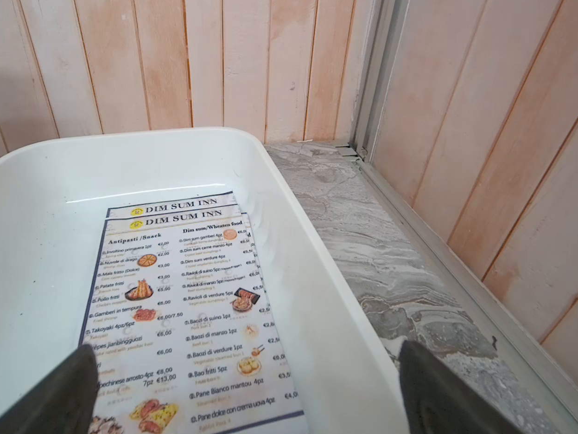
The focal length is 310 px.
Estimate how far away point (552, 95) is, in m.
0.25
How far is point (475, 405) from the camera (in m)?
0.07
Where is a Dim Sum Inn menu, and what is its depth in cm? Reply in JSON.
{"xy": [196, 401], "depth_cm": 18.9}
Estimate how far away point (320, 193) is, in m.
0.38
